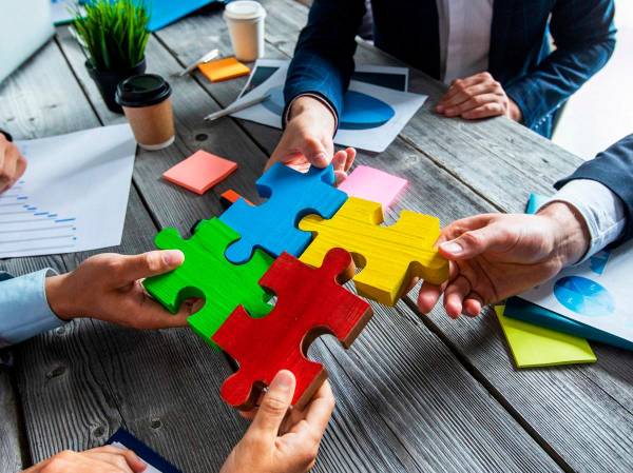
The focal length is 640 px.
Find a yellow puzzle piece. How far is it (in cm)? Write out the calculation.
Pixel: (379, 248)
Edge pixels: (299, 224), (447, 268)
Size in pixels = sqrt((447 - 299)^2 + (268 - 224)^2) = 154 px
Physical size: about 14.7 cm
Depth = focal length * physical size / size in pixels = 640 * 14.7 / 154 = 61.1 cm
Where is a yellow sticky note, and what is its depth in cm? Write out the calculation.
Pixel: (542, 345)
Edge pixels: (501, 328), (594, 361)
Size in pixels = sqrt((594 - 501)^2 + (361 - 328)^2) = 99 px
Physical size: about 9.3 cm
Depth = focal length * physical size / size in pixels = 640 * 9.3 / 99 = 60.1 cm
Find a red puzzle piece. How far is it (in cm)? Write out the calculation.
Pixel: (291, 328)
Edge pixels: (226, 399), (352, 262)
Size in pixels = sqrt((352 - 226)^2 + (399 - 262)^2) = 186 px
Physical size: about 16.1 cm
Depth = focal length * physical size / size in pixels = 640 * 16.1 / 186 = 55.4 cm
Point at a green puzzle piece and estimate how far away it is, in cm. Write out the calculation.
Pixel: (210, 277)
Edge pixels: (154, 240), (270, 309)
Size in pixels = sqrt((270 - 154)^2 + (309 - 240)^2) = 135 px
Physical size: about 12.6 cm
Depth = focal length * physical size / size in pixels = 640 * 12.6 / 135 = 59.7 cm
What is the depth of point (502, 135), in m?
0.868
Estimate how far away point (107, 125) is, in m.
0.945
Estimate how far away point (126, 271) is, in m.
0.610
